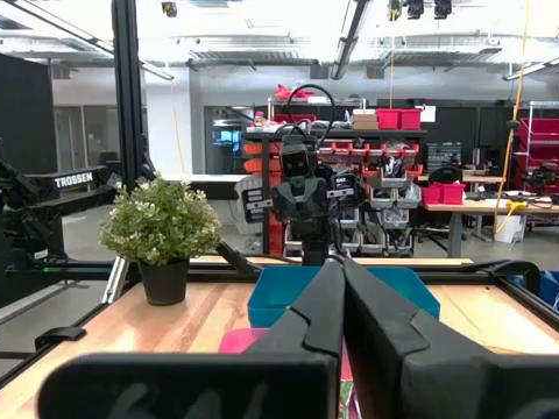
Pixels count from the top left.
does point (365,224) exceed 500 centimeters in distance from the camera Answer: No
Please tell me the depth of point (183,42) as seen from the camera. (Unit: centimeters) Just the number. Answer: 483.1
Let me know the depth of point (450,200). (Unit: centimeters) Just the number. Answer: 232.1
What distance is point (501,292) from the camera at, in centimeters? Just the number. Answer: 68.8
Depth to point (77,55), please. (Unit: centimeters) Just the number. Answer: 478.1
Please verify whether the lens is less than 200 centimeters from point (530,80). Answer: No
